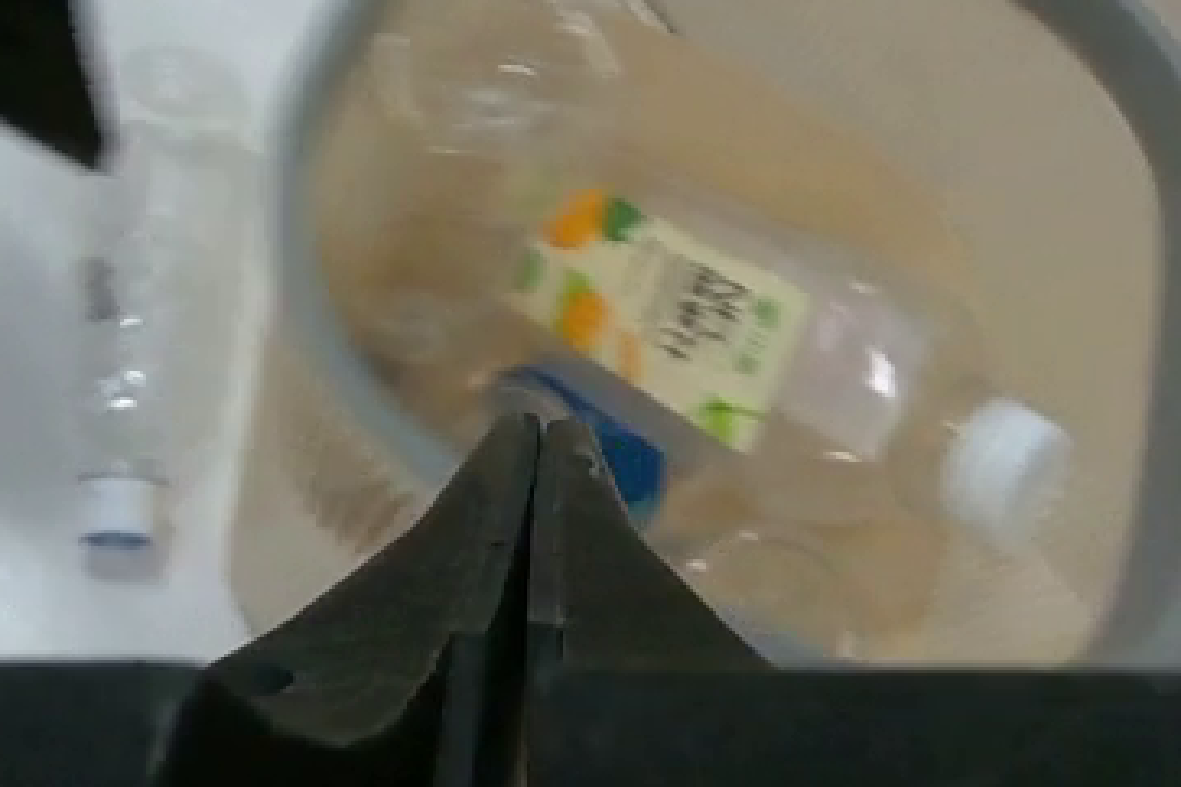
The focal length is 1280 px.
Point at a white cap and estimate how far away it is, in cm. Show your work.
Position in the image: (1006, 456)
Edges: (972, 528), (1037, 412)
Span in the image = sqrt((1037 - 972)**2 + (528 - 412)**2) = 133 px
Real span ~ 3.8 cm
Depth = focal length * real span / span in the image = 1280 * 3.8 / 133 = 36.6 cm
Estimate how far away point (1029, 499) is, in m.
0.346
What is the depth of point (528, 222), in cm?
41.5
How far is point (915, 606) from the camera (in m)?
0.365
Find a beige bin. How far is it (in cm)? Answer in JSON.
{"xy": [863, 50], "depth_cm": 43.6}
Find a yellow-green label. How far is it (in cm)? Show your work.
Position in the image: (652, 300)
Edges: (624, 377), (695, 235)
Span in the image = sqrt((695 - 624)**2 + (377 - 235)**2) = 159 px
Real span ~ 4.9 cm
Depth = focal length * real span / span in the image = 1280 * 4.9 / 159 = 39.4 cm
